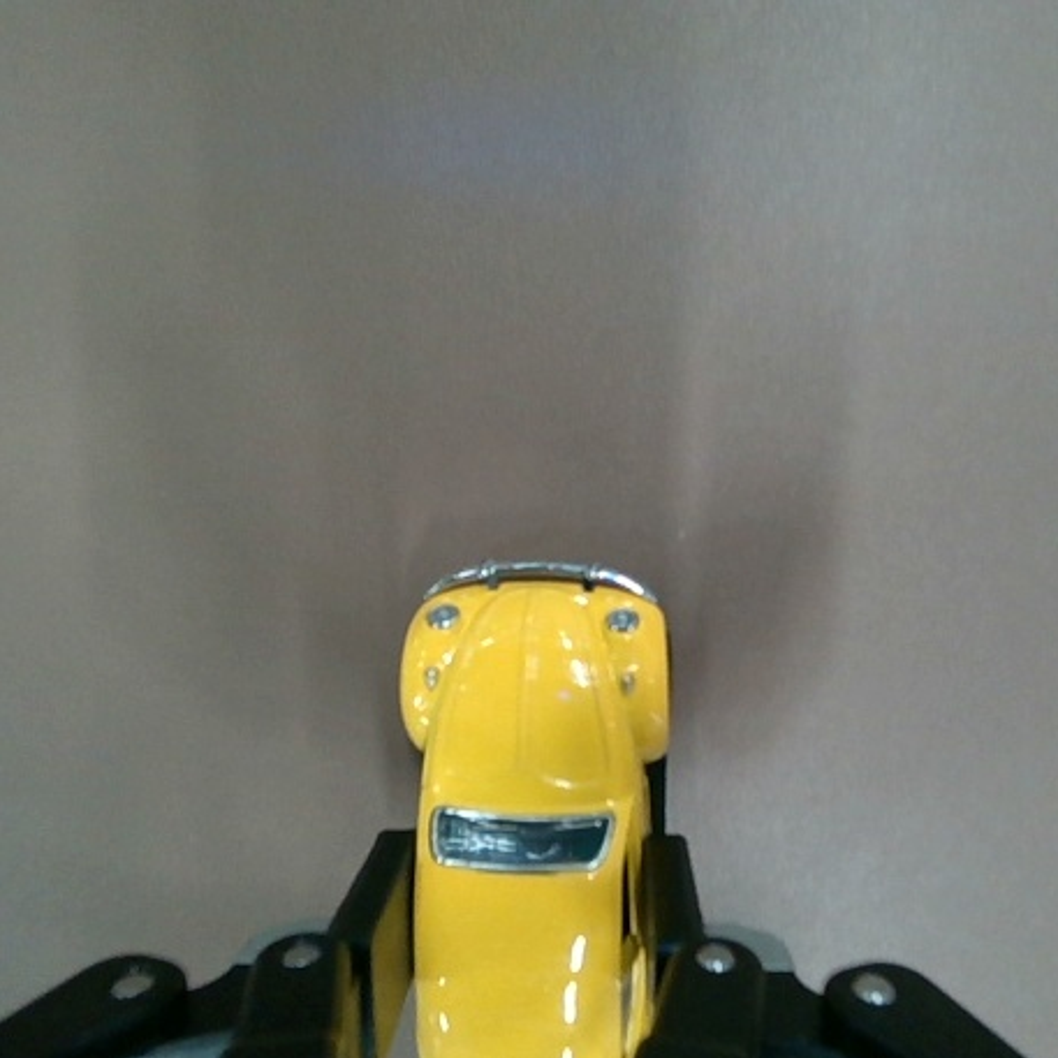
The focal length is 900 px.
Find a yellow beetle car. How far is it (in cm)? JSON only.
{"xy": [526, 860], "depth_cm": 13.4}
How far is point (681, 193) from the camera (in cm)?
15.5
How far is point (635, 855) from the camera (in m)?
0.14
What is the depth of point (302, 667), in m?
0.17
